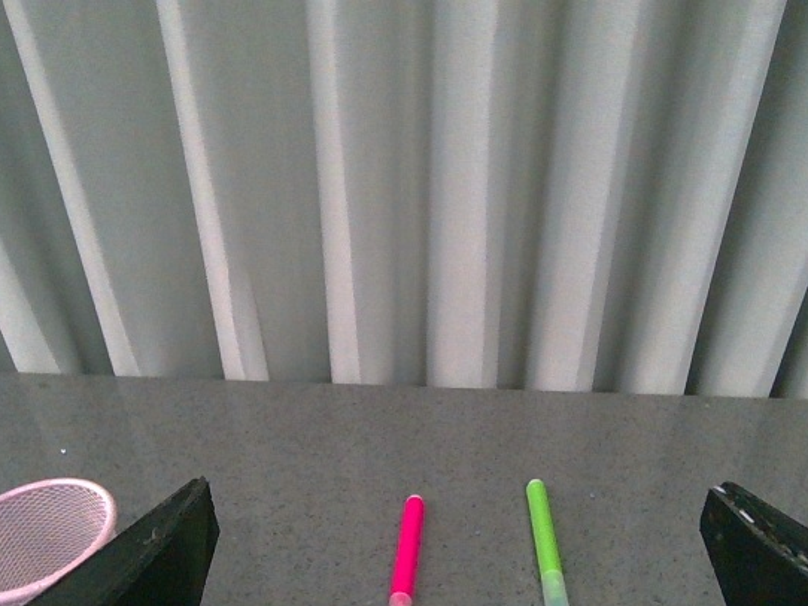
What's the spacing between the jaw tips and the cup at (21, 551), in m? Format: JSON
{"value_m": 0.360}
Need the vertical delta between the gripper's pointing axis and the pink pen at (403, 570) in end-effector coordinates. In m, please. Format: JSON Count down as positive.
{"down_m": 0.261}
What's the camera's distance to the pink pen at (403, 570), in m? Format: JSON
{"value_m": 0.413}
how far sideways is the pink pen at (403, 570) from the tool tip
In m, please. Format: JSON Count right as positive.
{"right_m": -0.007}
